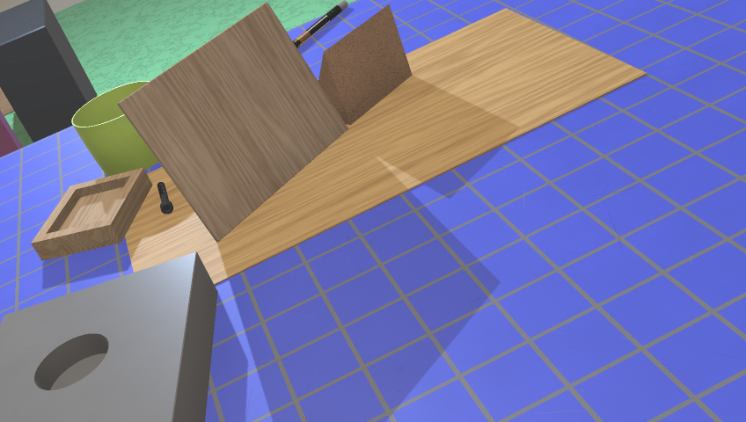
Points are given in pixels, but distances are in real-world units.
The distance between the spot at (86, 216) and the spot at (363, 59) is 0.247 meters.
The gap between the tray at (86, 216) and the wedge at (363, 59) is 0.139 meters.
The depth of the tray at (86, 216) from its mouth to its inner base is 0.008 meters.
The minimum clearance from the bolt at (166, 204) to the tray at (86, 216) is 0.011 meters.
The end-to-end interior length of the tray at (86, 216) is 0.062 meters.
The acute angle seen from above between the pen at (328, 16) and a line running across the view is 57°.
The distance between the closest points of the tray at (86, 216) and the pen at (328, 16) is 0.193 meters.
